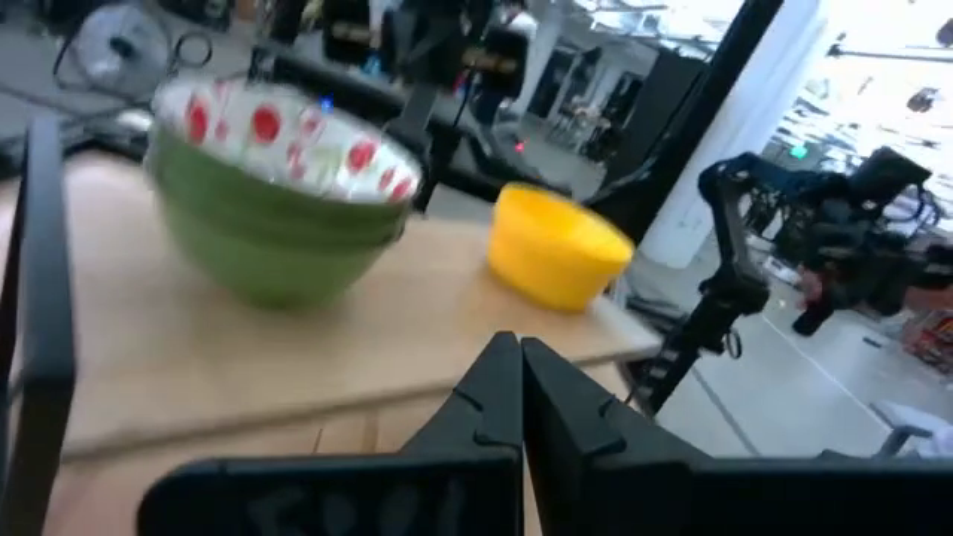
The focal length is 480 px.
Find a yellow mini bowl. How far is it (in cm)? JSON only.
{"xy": [560, 252], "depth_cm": 35.8}
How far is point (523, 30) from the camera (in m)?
0.42
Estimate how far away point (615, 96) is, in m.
3.64
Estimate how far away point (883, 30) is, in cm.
327.2
